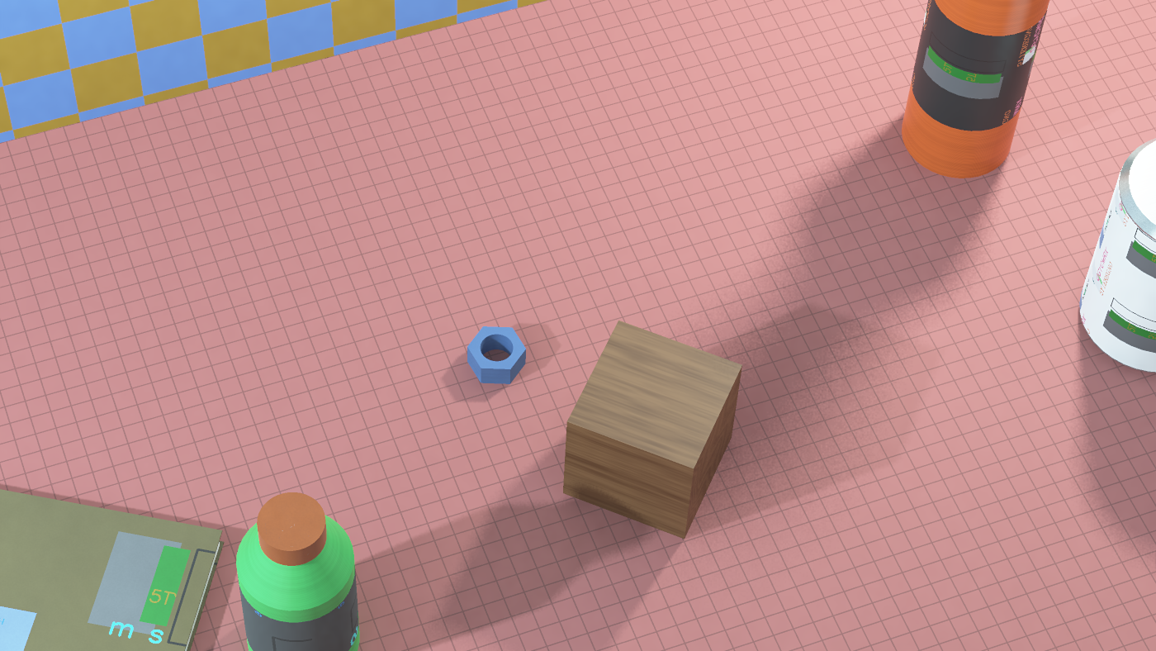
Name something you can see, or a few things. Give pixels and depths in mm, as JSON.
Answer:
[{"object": "block", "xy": [651, 429], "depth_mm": 1244}, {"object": "bottle", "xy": [297, 579], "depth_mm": 1164}]

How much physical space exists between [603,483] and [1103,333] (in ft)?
0.899

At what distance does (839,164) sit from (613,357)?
22.4 cm

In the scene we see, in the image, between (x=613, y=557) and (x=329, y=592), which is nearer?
(x=329, y=592)

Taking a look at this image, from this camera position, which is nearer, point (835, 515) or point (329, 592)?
point (329, 592)

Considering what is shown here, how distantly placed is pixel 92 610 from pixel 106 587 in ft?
0.043

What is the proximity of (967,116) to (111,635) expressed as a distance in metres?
0.513

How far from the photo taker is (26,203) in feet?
4.555

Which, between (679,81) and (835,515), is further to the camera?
(679,81)

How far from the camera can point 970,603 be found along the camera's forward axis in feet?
4.163

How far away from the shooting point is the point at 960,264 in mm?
1386

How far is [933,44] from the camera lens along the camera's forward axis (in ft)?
4.446

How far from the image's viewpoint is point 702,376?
126.2cm

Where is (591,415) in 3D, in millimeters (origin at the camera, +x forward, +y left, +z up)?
(1247, -6, -42)

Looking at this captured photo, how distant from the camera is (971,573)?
1.278m

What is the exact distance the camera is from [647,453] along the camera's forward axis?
4.061ft

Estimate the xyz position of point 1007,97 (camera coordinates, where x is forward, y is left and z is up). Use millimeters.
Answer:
(1371, -223, 118)

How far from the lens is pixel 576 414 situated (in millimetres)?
1247
